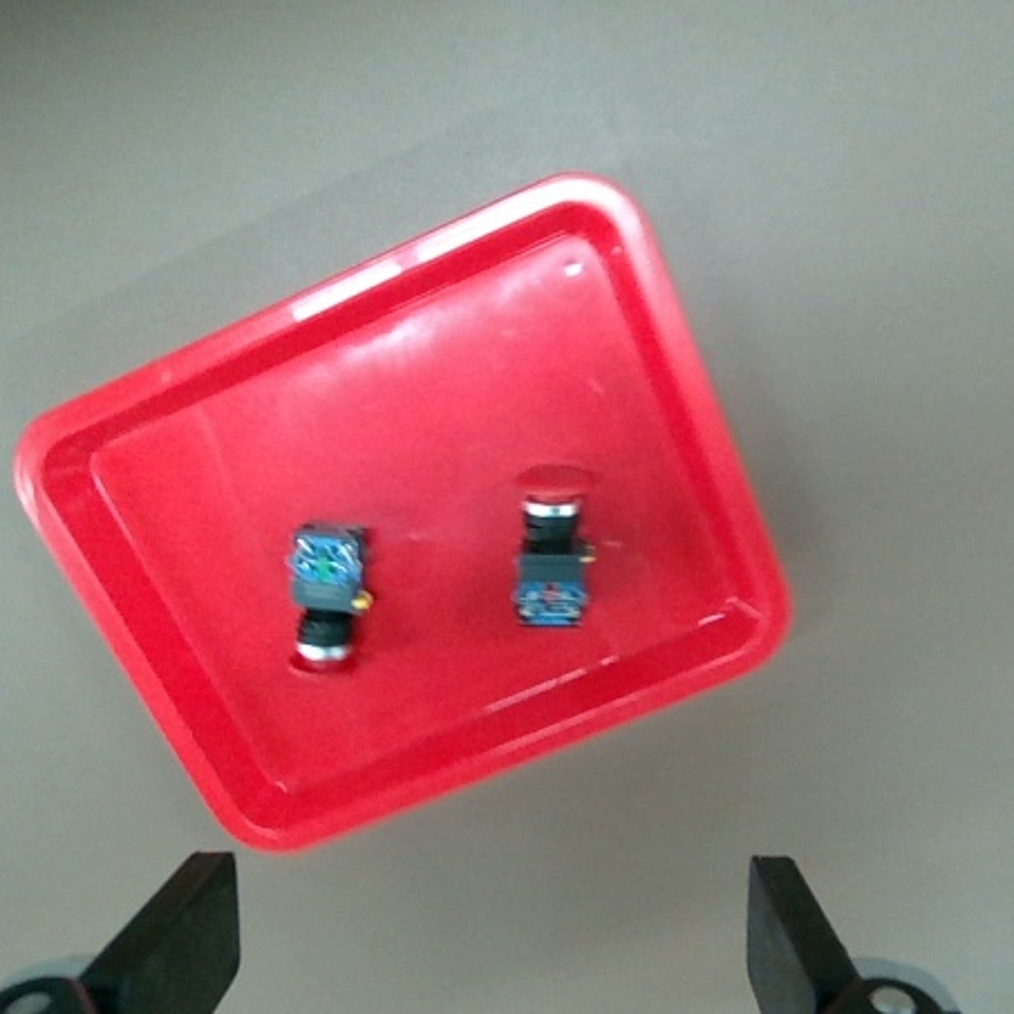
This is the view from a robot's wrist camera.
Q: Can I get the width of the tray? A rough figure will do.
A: 332 millimeters.
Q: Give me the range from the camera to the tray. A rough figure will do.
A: 440 millimeters.
